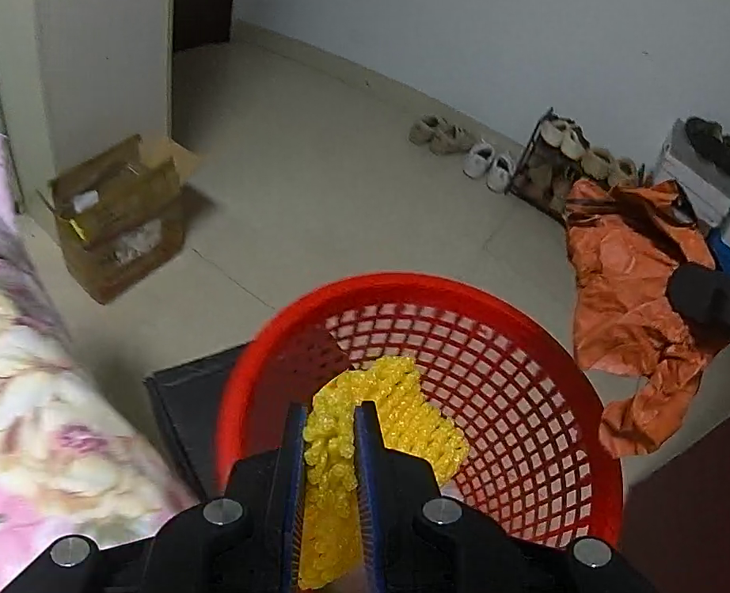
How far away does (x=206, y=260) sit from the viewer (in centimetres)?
113.2

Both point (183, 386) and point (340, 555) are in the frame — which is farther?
point (183, 386)

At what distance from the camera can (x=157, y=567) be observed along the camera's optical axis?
61mm

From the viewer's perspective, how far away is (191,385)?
38.8cm

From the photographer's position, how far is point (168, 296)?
3.410 ft

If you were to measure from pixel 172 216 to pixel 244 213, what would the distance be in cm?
27.0

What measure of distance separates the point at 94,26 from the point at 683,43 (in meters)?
1.658

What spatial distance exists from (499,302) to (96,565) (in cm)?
25.5

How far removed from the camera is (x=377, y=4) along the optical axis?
1.710 meters

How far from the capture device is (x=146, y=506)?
0.503 ft

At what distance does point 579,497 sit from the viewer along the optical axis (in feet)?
0.777

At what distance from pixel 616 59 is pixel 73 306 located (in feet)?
5.832

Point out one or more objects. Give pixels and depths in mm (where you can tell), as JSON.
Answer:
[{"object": "cardboard box", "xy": [120, 226], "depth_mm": 899}, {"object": "orange paper", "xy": [635, 282], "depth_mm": 155}, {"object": "red mesh basket", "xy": [532, 361]}, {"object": "yellow foam net", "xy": [389, 424]}]

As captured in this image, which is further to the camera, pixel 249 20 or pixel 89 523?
pixel 249 20

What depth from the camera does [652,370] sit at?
0.495ft

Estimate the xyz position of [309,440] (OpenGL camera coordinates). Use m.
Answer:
(-0.014, -0.037, -0.120)

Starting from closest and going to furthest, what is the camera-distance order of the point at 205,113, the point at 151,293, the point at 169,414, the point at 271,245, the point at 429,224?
the point at 169,414, the point at 151,293, the point at 271,245, the point at 429,224, the point at 205,113

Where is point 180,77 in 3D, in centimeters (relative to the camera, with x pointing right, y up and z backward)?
(-72.7, 89.2, -173.0)
